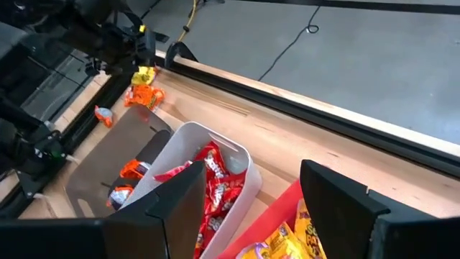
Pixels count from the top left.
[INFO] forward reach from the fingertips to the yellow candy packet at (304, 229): 5.2 inches
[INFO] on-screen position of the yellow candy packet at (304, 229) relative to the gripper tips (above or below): Below
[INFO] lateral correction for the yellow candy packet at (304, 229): Right
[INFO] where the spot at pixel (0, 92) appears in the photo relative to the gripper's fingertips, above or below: Above
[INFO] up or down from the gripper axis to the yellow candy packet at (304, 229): Down
